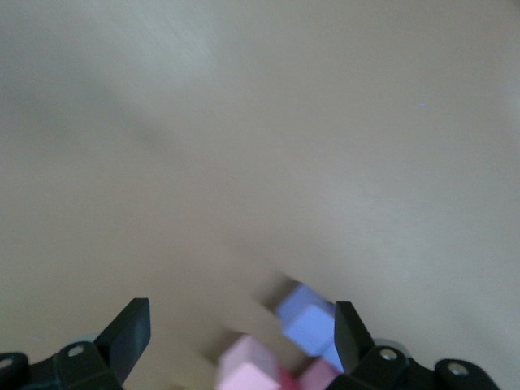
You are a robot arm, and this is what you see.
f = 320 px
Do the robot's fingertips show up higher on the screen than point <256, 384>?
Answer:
yes
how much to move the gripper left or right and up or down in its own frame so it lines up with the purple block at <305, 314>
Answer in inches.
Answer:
right by 2.6 inches, down by 4.4 inches
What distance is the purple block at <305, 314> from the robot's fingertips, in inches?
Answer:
roughly 10.8 inches
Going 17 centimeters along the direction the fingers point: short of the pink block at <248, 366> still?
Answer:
yes
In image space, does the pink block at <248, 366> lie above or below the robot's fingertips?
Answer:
below
